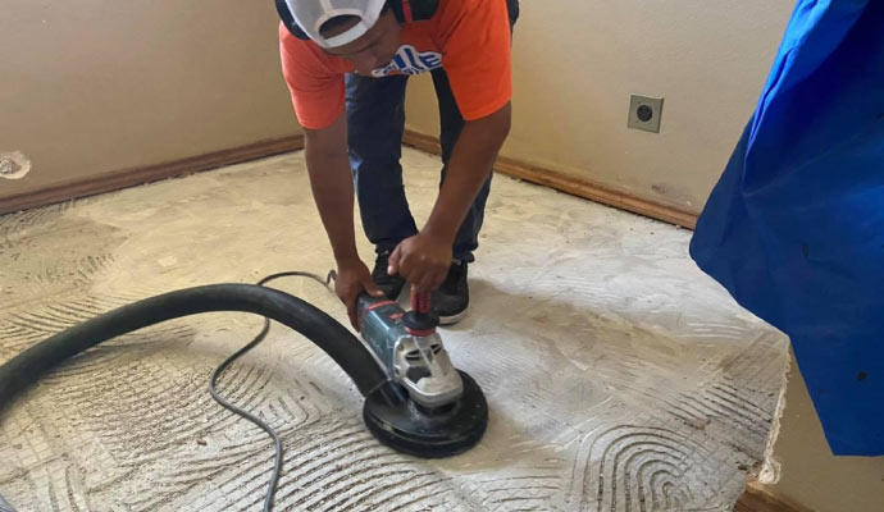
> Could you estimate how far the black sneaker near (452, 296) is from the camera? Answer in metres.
2.239 metres.
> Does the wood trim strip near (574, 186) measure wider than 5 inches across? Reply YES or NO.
NO.
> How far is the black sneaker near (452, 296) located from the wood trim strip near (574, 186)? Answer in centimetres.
100.3 centimetres.
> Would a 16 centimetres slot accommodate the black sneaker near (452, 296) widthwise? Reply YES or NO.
YES.
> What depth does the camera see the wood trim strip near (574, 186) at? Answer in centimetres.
304.7 centimetres.
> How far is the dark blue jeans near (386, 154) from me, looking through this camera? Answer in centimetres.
224.1 centimetres.
